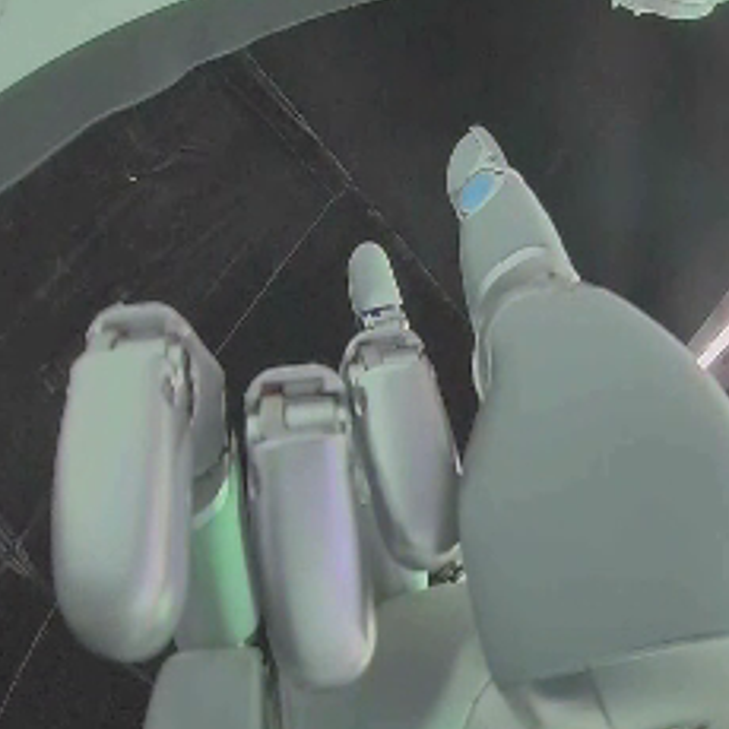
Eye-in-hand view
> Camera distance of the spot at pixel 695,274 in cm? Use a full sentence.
Measured from the camera, the spot at pixel 695,274 is 100.1 centimeters away.
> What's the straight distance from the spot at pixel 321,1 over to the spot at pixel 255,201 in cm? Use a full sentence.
The spot at pixel 321,1 and the spot at pixel 255,201 are 46.8 centimeters apart.
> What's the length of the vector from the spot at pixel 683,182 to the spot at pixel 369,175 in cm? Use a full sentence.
distance from the spot at pixel 683,182 to the spot at pixel 369,175 is roughly 84.4 centimeters
